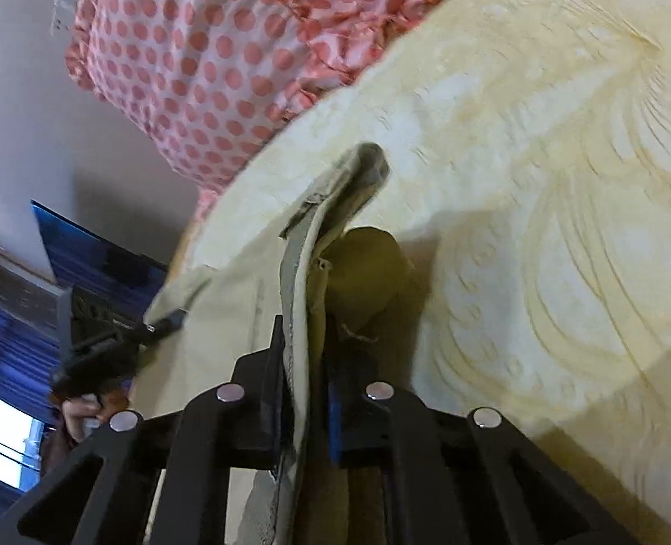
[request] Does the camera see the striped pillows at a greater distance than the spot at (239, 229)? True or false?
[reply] I'd need a view that shows the striped pillows, and this one doesn't.
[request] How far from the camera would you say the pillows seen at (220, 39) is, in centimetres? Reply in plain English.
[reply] Close to 33.6 centimetres.
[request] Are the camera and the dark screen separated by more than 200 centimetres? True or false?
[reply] False
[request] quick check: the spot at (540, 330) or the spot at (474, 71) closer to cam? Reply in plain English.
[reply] The spot at (540, 330) is in front.
